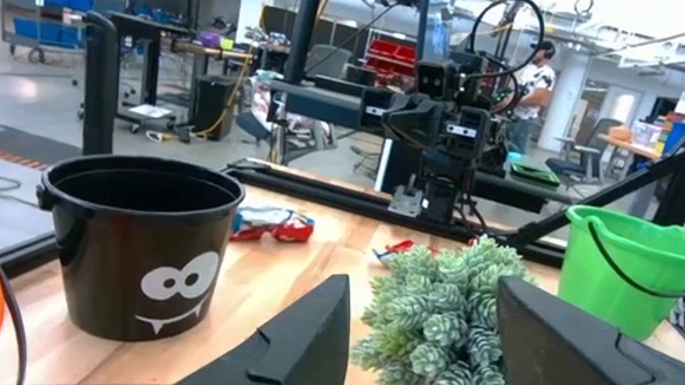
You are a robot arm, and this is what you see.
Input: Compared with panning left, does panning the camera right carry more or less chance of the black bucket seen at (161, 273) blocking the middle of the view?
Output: less
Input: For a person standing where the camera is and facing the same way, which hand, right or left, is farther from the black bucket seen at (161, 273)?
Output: right
